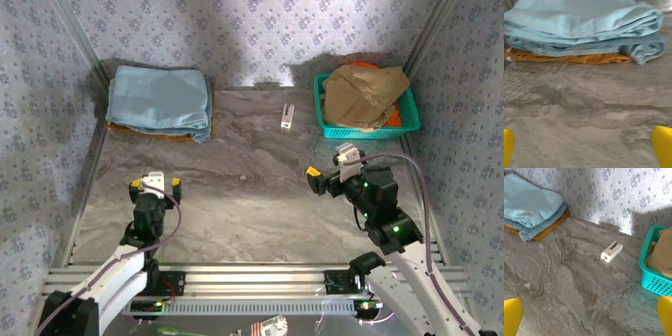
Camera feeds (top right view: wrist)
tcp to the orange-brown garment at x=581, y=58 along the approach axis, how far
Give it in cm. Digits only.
25.0
